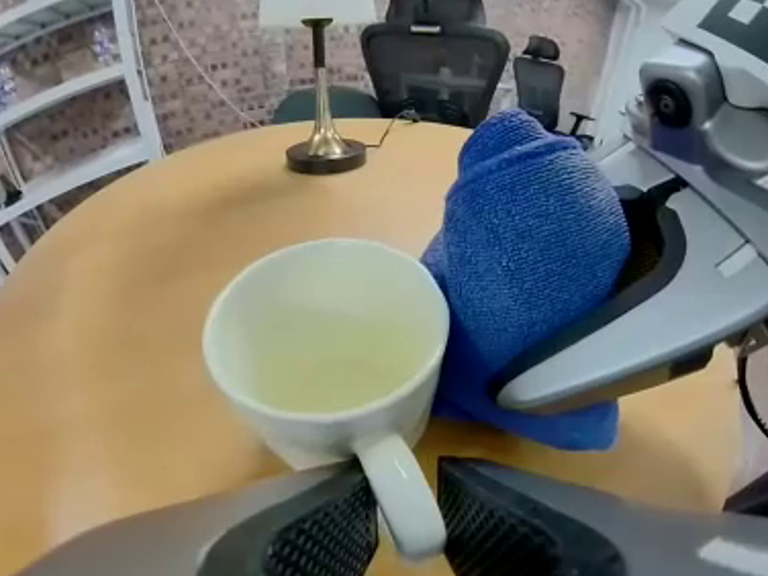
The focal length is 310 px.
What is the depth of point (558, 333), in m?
0.099
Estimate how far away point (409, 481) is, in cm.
8.4
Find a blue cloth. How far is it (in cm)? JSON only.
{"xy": [528, 252], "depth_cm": 9.3}
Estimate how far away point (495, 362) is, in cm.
11.0
